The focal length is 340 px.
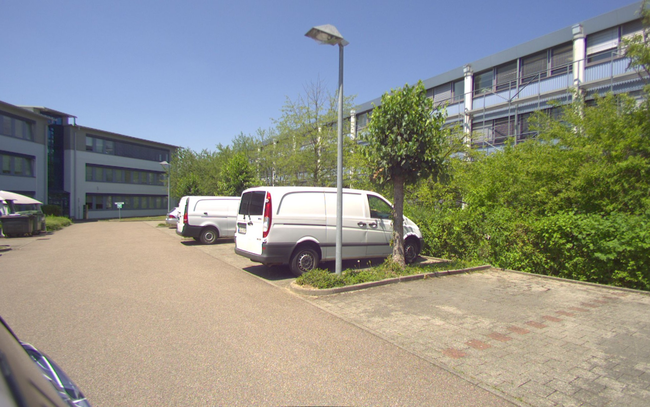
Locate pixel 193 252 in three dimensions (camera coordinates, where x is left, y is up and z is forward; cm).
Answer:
(423, -161, 1127)

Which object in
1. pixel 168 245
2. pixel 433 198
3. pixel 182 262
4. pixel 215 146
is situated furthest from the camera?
pixel 215 146

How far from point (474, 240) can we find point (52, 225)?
24.7 m

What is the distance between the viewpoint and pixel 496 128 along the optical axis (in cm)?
2026

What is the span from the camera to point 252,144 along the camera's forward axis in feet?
108

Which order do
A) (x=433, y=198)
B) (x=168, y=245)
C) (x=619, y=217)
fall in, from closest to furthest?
(x=619, y=217)
(x=433, y=198)
(x=168, y=245)

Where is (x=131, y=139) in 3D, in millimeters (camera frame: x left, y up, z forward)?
(23418, 7615, 42042)

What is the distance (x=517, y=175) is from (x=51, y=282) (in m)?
10.8

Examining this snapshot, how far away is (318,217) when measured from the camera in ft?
23.6

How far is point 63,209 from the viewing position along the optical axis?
35.2m

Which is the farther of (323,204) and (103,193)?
(103,193)

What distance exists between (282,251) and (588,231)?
5.95 meters

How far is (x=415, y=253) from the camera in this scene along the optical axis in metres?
8.95

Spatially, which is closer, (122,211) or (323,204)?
(323,204)

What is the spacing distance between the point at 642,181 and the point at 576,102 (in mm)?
2324

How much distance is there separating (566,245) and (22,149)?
130 ft

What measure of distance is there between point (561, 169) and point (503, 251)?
217 centimetres

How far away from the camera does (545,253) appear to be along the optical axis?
7470mm

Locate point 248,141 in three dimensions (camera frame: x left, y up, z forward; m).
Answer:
(7.88, 6.44, 37.13)

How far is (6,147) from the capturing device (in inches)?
1118

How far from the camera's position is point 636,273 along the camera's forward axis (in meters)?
6.02

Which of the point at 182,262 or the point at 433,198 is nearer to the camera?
the point at 182,262

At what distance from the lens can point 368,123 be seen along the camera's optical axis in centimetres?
708
